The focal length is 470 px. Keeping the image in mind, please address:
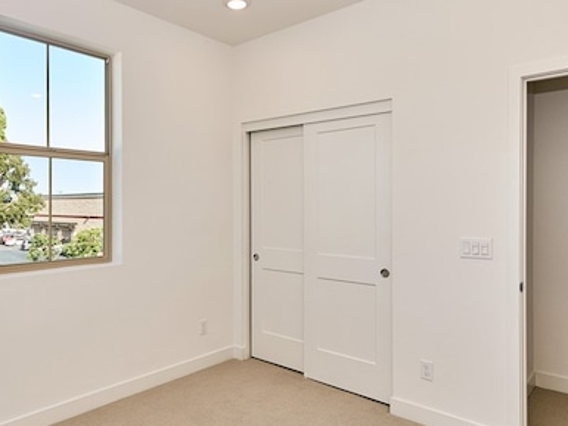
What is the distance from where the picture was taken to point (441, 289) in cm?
300

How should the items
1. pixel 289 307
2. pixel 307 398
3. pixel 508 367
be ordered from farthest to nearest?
pixel 289 307 > pixel 307 398 > pixel 508 367

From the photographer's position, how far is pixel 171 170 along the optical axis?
3.64 meters

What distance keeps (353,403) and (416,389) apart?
1.53ft

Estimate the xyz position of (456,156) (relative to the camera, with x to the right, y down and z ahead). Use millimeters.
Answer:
(1005, -324, 2953)

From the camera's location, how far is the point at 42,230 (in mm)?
2893

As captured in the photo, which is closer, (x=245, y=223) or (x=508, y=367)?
(x=508, y=367)

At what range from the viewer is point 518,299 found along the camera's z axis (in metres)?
2.71

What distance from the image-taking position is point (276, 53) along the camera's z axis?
12.7 feet

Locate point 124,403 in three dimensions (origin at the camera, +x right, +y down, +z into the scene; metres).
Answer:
(-1.12, 1.33, 3.12)

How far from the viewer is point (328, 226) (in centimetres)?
364

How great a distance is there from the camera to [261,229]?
164 inches

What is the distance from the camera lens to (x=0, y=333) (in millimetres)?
2533

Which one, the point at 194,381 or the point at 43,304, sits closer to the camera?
the point at 43,304

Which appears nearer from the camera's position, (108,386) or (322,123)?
(108,386)

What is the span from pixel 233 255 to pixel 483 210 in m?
2.11

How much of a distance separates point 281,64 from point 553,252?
8.24 ft

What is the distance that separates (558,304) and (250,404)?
240 cm

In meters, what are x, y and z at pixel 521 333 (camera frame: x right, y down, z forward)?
(1.29, 0.67, 2.71)

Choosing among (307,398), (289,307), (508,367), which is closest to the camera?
(508,367)

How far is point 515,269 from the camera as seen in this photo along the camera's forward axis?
2.71 meters

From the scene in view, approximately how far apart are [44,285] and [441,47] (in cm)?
283

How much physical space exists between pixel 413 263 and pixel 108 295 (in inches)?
81.1
